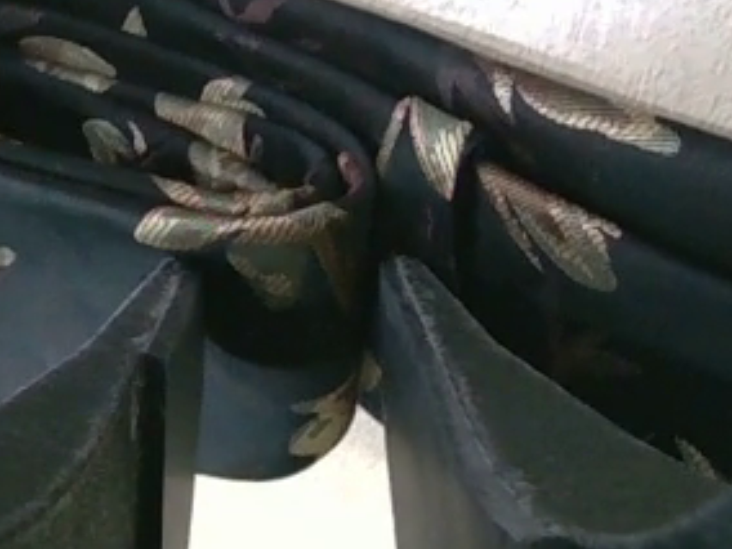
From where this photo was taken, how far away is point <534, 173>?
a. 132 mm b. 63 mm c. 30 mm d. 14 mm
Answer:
a
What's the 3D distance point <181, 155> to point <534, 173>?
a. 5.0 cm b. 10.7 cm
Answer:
a
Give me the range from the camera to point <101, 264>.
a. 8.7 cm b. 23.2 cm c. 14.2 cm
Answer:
c
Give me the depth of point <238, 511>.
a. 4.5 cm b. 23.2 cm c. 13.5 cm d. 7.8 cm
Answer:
b
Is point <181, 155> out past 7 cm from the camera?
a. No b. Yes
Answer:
b
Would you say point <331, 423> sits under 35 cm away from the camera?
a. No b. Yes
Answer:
b
